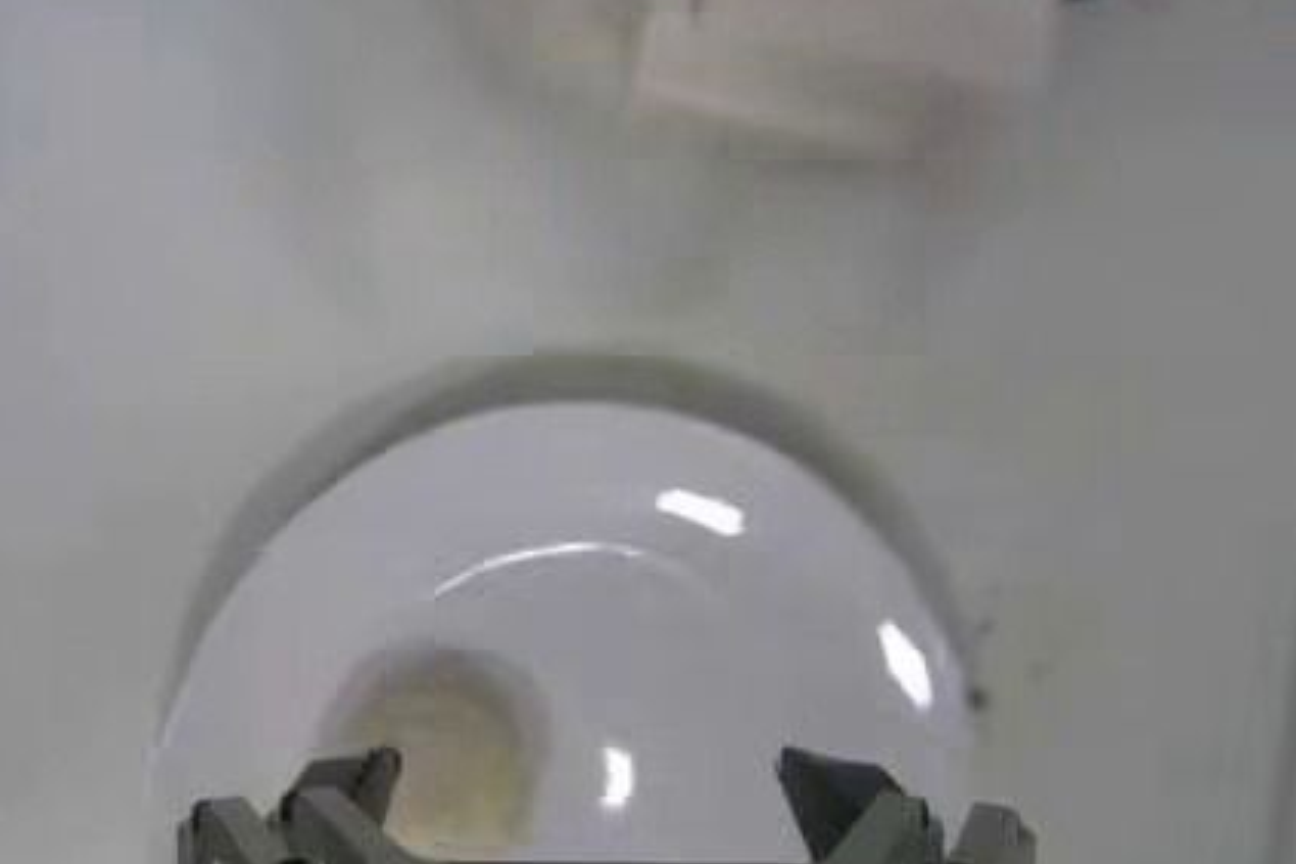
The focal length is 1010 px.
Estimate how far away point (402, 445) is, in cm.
36.1
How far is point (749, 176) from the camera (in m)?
0.389
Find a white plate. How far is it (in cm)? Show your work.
Pixel: (583, 595)
Edges: (206, 632), (942, 632)
Apparent size = 942 - 206 = 736 px
Real size ≈ 27.6 cm
Depth = focal length · real size / apparent size = 1010 · 27.6 / 736 = 37.9 cm
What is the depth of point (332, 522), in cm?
36.0
